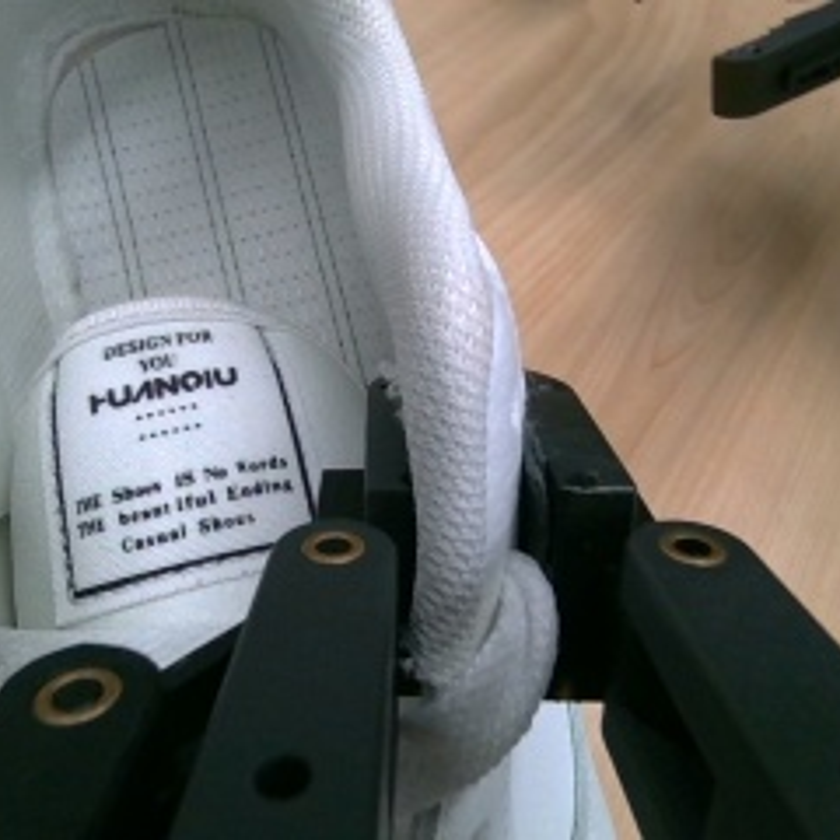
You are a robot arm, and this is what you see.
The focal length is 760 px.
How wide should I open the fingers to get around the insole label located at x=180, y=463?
Close to 4 cm.
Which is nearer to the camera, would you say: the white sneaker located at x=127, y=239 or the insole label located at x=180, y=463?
Should be the insole label.
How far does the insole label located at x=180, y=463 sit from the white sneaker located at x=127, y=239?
About 7 cm.
